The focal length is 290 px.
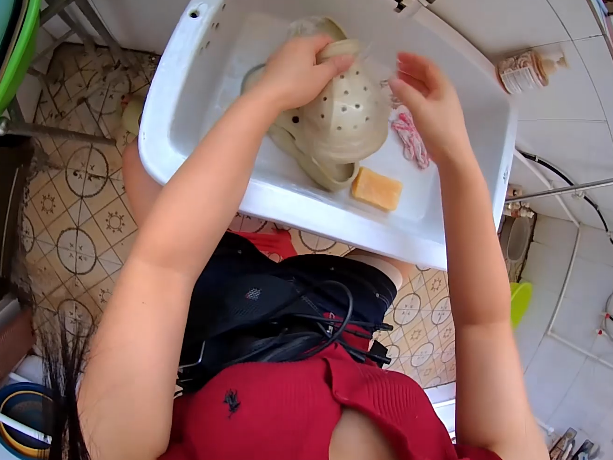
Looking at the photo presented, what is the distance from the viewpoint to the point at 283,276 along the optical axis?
48.2cm

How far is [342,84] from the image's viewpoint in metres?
0.306

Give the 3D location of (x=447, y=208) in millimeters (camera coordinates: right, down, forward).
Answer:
(159, -22, 292)

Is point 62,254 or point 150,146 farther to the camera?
point 62,254

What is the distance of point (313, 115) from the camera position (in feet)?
1.105

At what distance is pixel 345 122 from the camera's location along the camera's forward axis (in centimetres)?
31.1

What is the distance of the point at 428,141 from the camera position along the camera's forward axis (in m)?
0.263

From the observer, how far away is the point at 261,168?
1.640ft

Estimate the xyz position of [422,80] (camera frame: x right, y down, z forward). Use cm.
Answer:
(14.5, -17.9, 29.2)

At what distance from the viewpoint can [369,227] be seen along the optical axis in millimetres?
371

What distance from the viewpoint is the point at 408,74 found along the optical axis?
303mm

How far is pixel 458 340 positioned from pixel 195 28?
19.22 inches

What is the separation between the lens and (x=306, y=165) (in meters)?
0.458

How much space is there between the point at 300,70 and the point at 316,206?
0.156 meters

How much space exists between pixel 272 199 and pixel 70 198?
903mm

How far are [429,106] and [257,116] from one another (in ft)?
0.562

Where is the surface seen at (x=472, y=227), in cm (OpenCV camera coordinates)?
(17.3, -0.1, 26.1)

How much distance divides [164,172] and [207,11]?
0.201 m

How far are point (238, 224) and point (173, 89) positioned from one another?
2.436 feet
